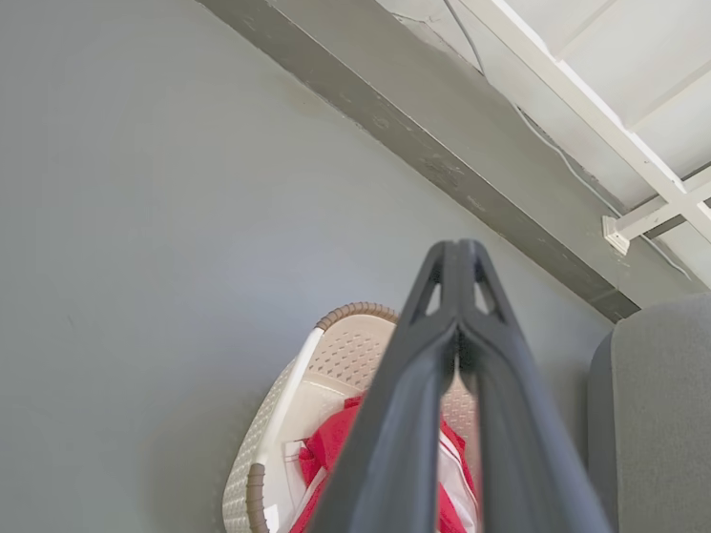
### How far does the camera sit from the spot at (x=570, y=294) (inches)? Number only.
34.9

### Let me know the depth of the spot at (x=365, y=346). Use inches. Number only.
19.9

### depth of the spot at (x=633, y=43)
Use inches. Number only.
32.9

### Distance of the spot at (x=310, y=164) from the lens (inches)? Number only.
27.1

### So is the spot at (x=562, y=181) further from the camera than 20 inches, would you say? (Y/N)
Y

